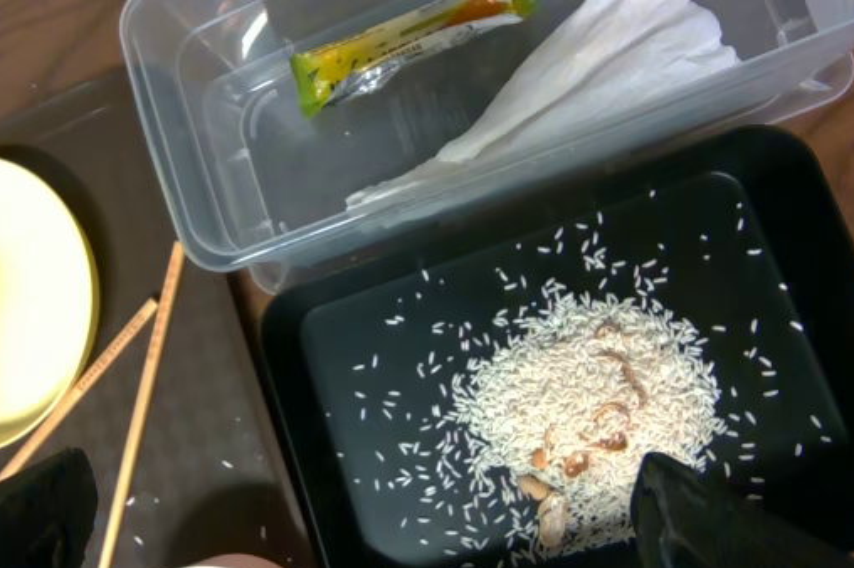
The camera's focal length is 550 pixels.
Calculate the gripper-frame translation, excluding approach, that aligns the gripper with the tray near (748, 177).
right by 197 millimeters, up by 14 millimeters
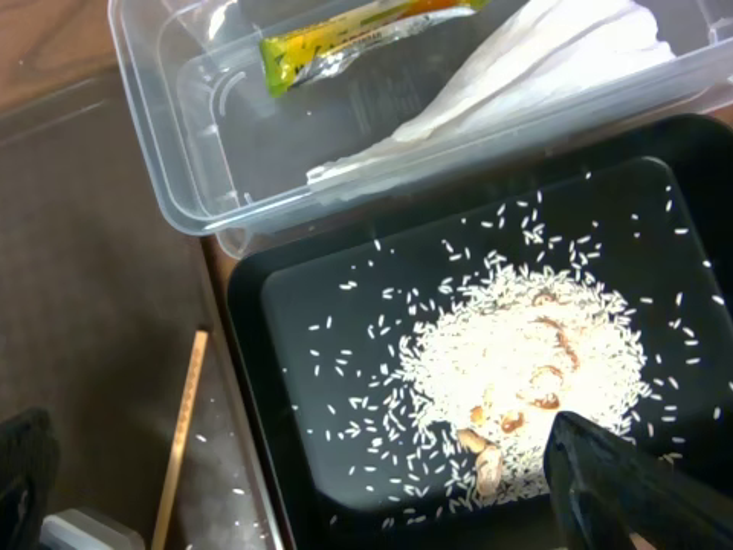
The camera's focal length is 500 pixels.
Calculate the gripper-frame translation, excluding approach, that aligns the gripper with the white napkin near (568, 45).
right by 152 millimeters, up by 73 millimeters
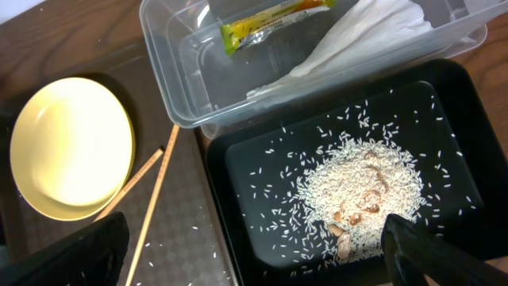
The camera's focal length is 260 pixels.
Calculate the gripper-frame translation, excluding approach, that aligns the gripper with the tray near (436, 83).
right by 197 millimeters, up by 14 millimeters
